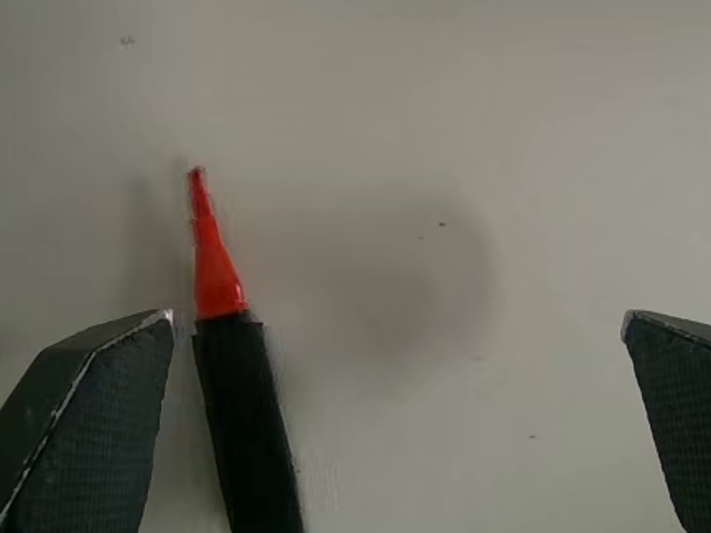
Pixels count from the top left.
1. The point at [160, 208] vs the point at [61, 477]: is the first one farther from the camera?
Yes
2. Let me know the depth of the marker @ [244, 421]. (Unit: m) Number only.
0.116
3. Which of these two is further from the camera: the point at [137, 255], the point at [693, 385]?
point at [137, 255]
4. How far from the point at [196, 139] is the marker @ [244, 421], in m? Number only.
0.056
